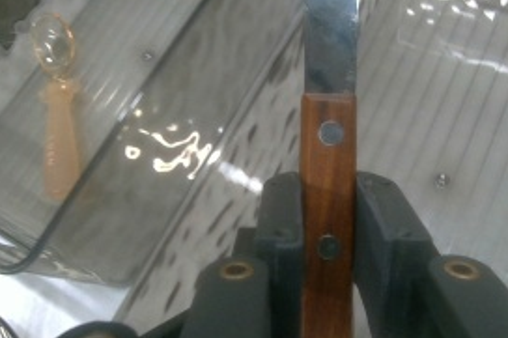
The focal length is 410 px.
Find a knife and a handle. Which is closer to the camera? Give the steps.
Knife: at (327, 200), depth ≈ 8.3 cm
Handle: at (62, 152), depth ≈ 24.0 cm
Depths: 8.3 < 24.0
Closer to the camera: knife
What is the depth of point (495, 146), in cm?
21.0
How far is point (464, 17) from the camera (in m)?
0.241
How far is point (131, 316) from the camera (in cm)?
20.6
